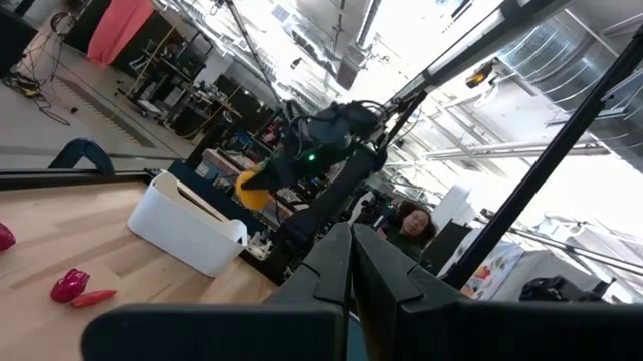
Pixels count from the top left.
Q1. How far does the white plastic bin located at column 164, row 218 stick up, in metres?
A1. 0.083 m

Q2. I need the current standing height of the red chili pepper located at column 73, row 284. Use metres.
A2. 0.022 m

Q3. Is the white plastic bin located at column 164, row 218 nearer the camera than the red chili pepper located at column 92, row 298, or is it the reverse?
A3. the red chili pepper

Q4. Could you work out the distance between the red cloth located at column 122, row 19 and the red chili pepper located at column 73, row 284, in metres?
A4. 5.406 m

